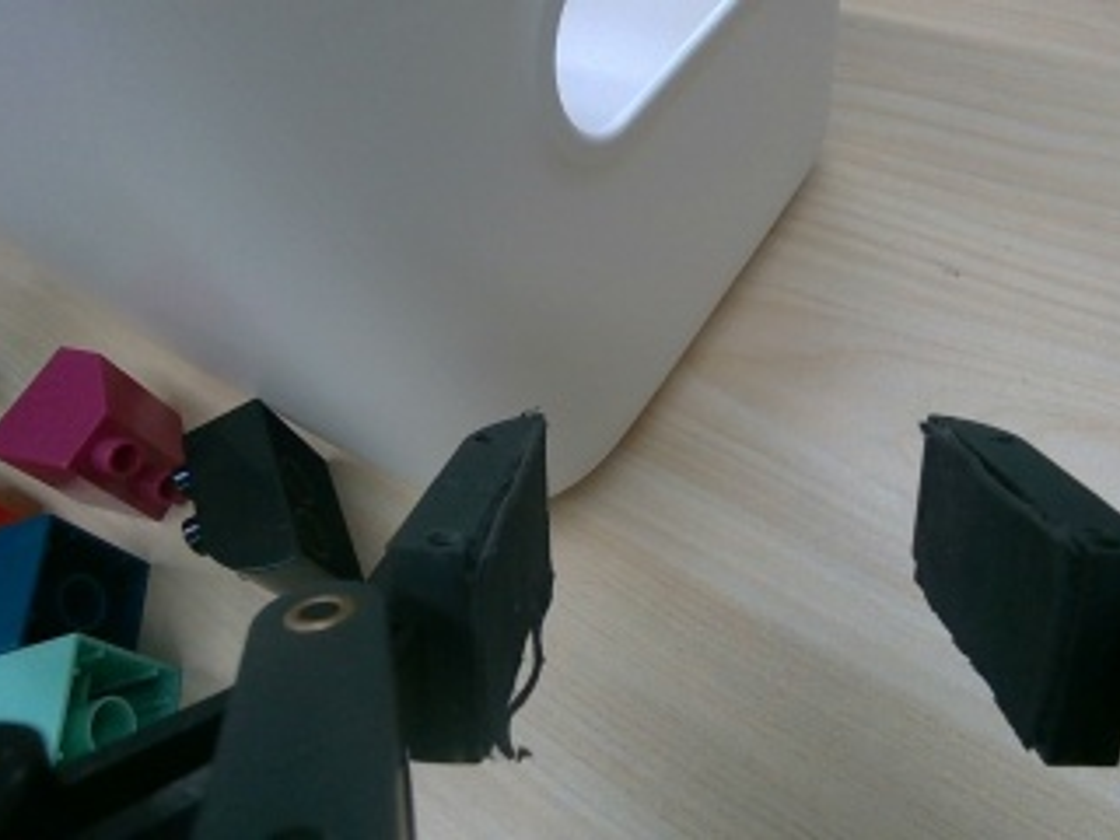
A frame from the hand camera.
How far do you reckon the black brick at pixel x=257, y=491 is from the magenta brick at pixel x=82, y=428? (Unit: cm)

Roughly 5.7 cm.

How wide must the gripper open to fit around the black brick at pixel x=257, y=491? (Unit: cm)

My estimate is 3.4 cm.

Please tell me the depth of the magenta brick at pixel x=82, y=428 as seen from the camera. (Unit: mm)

Its depth is about 181 mm.

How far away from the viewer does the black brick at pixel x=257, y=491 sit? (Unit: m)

It's 0.164 m away.

